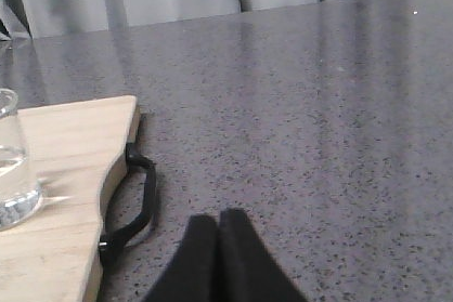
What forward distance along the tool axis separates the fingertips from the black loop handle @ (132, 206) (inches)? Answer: approximately 6.8 inches
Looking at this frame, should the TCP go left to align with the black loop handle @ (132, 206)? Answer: yes
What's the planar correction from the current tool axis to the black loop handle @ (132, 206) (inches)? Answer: 2.0 inches to the left, then 3.6 inches down
